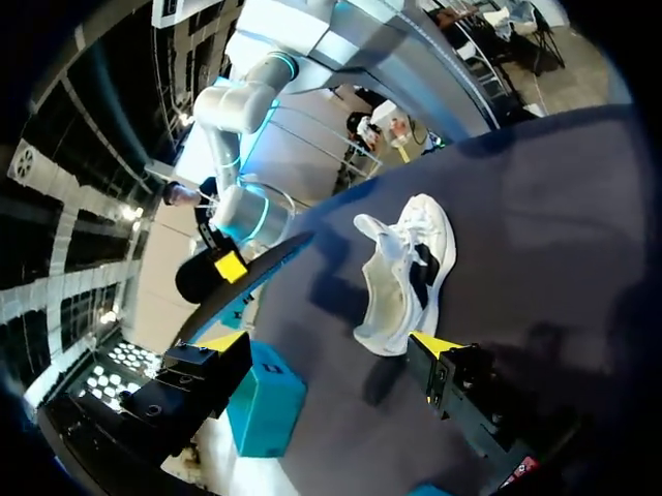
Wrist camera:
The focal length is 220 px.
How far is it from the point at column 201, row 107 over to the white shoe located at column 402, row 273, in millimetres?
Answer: The actual distance between the point at column 201, row 107 and the white shoe located at column 402, row 273 is close to 561 mm.
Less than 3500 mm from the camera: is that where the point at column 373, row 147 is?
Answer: yes
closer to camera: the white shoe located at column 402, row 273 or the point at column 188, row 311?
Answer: Between the white shoe located at column 402, row 273 and the point at column 188, row 311, the one closer to the camera is the white shoe located at column 402, row 273.
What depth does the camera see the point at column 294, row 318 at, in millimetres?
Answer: The point at column 294, row 318 lies at roughly 731 mm from the camera.
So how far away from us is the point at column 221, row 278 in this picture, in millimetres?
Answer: The camera depth at the point at column 221, row 278 is 281 mm.
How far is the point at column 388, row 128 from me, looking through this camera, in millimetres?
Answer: The point at column 388, row 128 is at a depth of 1985 mm.
